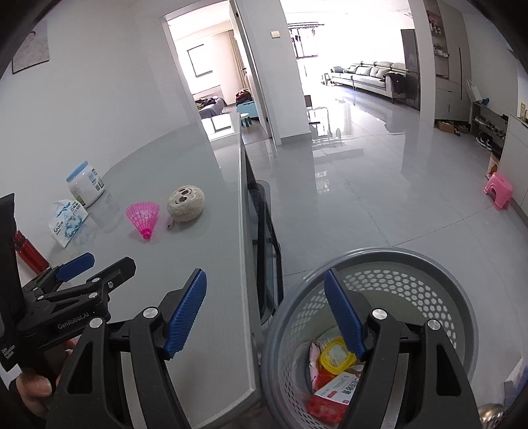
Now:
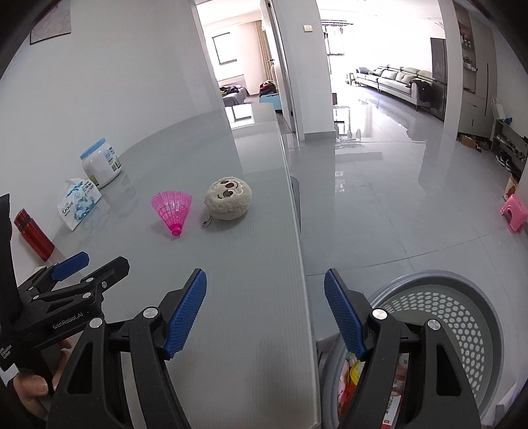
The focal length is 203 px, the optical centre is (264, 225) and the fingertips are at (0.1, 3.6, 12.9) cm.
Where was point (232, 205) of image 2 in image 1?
[185, 208]
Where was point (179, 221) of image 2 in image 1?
[148, 227]
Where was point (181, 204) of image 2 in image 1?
[149, 213]
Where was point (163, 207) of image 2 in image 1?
[135, 216]
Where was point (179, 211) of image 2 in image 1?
[148, 218]
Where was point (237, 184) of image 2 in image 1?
[191, 190]
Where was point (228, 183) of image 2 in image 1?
[184, 190]
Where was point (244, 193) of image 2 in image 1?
[196, 197]
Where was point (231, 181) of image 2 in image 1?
[186, 189]
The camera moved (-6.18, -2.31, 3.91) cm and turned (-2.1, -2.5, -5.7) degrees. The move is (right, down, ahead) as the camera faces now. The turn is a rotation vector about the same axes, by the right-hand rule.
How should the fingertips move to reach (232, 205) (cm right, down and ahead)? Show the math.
Match in image 1: (185, 208)
Lens distortion: too large to triangulate
Depth by eye ≈ 26.5 cm
Right of the camera ≈ -4.3 cm
Down from the camera ≈ -2.7 cm
From the fingertips = (right, down, depth) − fingertips = (-4.3, -2.7, 26.5) − (0.1, 3.6, 12.9) = (-4.4, -6.3, 13.6) cm
Would closing now pinch that exact spot? no
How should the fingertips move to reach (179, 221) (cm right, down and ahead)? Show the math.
Match in image 1: (148, 227)
Lens distortion: too large to triangulate
Depth by eye ≈ 29.3 cm
Right of the camera ≈ -13.1 cm
Down from the camera ≈ -0.7 cm
From the fingertips = (right, down, depth) − fingertips = (-13.1, -0.7, 29.3) − (0.1, 3.6, 12.9) = (-13.2, -4.3, 16.4) cm
Would closing now pinch that exact spot? no
